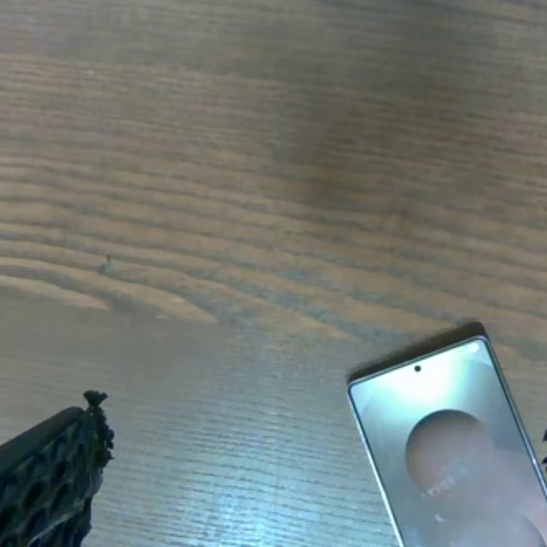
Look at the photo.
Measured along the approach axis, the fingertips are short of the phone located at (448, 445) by 13.0 cm.
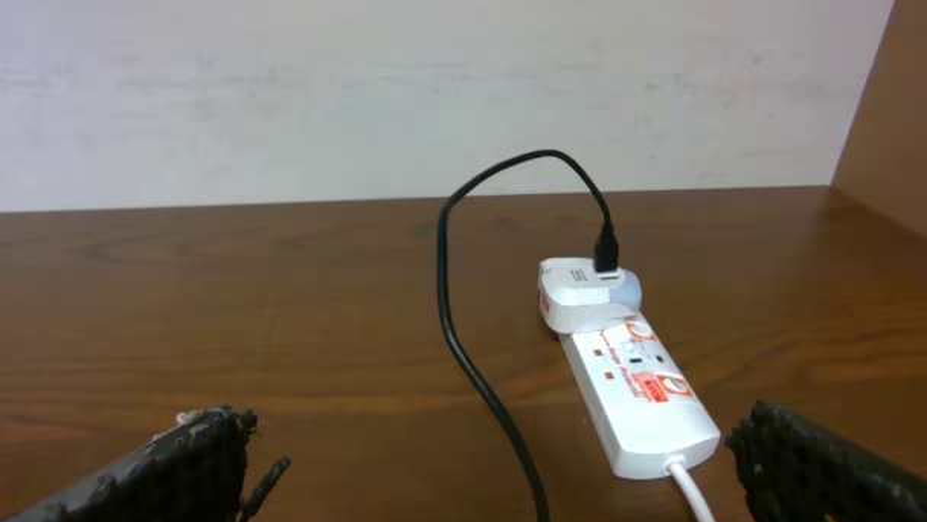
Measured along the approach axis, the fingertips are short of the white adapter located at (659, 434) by 14.3 cm.
